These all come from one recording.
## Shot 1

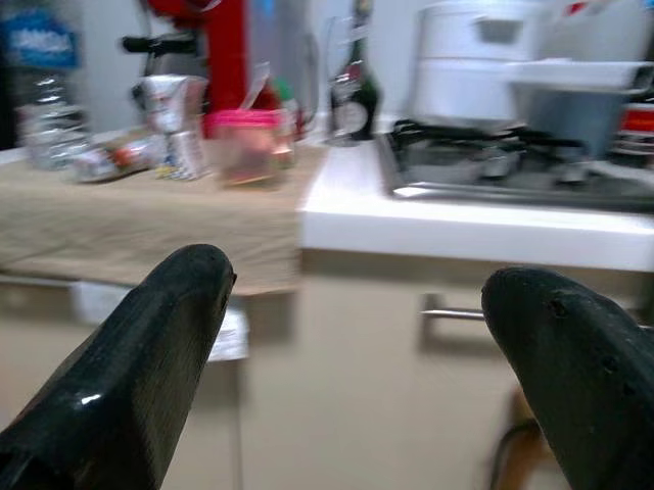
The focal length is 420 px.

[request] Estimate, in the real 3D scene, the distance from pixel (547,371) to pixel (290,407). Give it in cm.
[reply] 40.1 centimetres
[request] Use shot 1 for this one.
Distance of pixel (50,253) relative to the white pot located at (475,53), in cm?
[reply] 56.2 centimetres
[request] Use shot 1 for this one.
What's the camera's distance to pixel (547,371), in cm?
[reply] 7.8 centimetres
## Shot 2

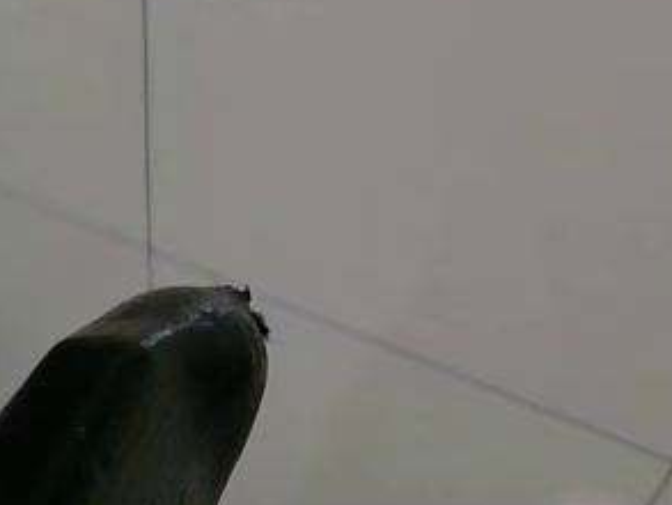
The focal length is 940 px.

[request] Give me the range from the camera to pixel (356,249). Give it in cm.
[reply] 87.4 centimetres
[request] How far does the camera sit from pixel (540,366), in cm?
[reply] 86.0 centimetres
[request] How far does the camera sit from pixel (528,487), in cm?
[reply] 95.8 centimetres
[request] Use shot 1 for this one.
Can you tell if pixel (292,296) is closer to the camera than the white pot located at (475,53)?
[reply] Yes
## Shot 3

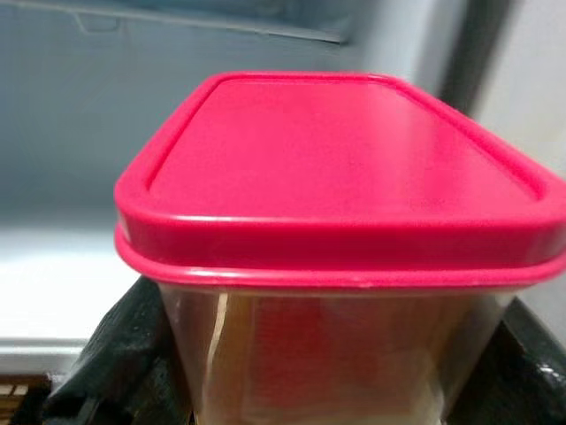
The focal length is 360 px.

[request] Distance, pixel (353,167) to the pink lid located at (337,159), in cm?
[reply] 0.3 centimetres
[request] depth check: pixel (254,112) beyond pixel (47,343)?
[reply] No
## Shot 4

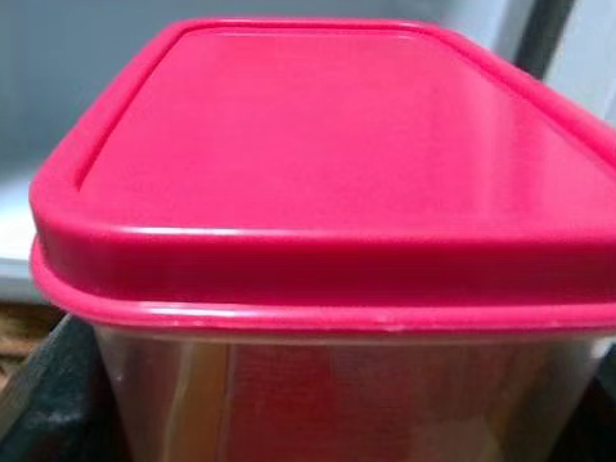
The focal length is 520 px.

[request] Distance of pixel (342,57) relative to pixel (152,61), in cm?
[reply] 3.2 centimetres
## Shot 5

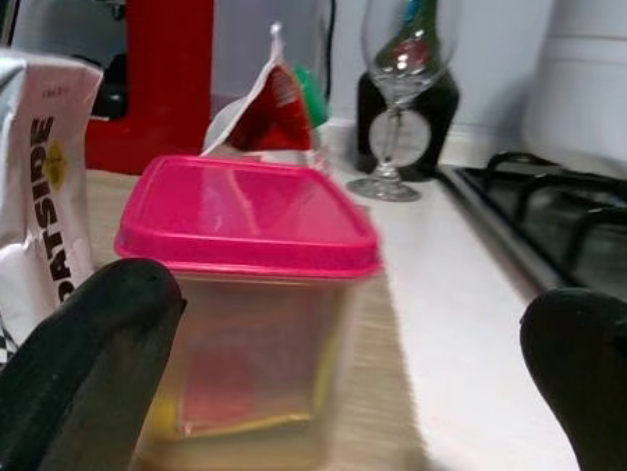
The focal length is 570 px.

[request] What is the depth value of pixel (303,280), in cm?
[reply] 12.5 centimetres
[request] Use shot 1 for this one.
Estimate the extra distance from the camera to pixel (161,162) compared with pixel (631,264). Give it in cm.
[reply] 6.7 centimetres
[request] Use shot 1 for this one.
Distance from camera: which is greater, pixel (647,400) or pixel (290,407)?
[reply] Pixel (290,407)
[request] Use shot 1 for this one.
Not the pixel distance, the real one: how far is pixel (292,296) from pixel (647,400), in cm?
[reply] 34.0 centimetres
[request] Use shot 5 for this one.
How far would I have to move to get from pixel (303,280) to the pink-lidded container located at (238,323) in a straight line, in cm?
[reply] 1.9 centimetres
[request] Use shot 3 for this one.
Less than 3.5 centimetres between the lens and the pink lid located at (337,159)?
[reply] No
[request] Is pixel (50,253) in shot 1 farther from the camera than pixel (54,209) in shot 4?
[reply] Yes
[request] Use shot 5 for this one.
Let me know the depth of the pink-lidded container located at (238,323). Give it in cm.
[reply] 13.0 centimetres
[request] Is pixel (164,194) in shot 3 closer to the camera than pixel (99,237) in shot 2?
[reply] Yes
